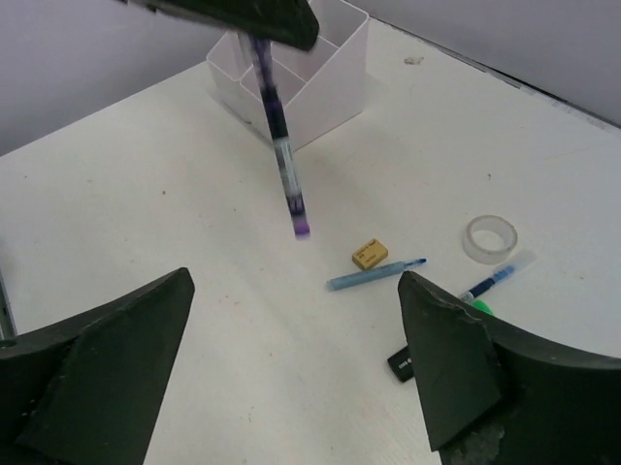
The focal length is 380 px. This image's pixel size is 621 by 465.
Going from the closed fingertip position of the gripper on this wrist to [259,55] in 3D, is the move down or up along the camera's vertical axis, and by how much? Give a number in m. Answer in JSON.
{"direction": "up", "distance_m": 0.104}

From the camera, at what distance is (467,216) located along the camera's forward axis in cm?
42.5

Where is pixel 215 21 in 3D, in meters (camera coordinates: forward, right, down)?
(0.162, -0.041, -0.093)

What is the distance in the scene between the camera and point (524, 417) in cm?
6.4

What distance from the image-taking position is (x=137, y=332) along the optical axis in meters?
0.103

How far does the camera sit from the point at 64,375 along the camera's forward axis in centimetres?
7.2

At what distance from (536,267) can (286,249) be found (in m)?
0.258

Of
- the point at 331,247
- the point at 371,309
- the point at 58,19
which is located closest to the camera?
the point at 371,309

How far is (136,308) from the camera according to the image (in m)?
0.102

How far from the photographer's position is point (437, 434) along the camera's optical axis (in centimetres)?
10.7

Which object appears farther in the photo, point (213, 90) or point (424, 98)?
point (213, 90)

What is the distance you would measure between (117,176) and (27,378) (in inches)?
20.56

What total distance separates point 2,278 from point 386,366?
448mm

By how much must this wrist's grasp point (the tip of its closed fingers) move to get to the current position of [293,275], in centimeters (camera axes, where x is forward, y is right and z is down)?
(25.4, -1.2, 2.3)

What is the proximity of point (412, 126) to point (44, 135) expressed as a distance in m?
0.603

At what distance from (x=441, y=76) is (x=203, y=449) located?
0.579m

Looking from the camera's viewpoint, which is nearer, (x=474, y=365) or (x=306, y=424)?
(x=474, y=365)

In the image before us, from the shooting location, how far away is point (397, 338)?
13.92 inches

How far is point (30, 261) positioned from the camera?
45.2cm

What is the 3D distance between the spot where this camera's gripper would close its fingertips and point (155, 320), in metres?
0.054

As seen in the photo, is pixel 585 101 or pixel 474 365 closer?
pixel 474 365

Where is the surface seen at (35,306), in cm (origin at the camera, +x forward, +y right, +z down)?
(41.4, -30.4, 7.5)

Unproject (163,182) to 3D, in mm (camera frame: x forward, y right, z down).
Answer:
(506, -197, -75)

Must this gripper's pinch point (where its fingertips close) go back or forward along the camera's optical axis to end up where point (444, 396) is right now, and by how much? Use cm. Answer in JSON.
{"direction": "back", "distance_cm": 4.9}

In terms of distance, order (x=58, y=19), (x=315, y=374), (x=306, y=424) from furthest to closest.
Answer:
(x=58, y=19), (x=315, y=374), (x=306, y=424)

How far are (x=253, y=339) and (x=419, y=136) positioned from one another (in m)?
0.340

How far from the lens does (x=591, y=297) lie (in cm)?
35.6
